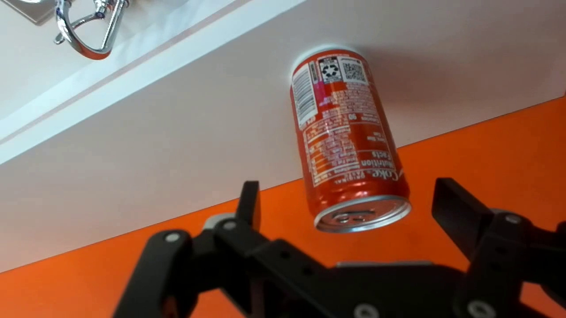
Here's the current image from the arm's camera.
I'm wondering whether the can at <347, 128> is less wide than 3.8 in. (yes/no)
Yes
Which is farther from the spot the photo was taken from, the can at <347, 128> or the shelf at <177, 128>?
The shelf
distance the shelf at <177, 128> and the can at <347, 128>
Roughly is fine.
Approx. 0.15 m
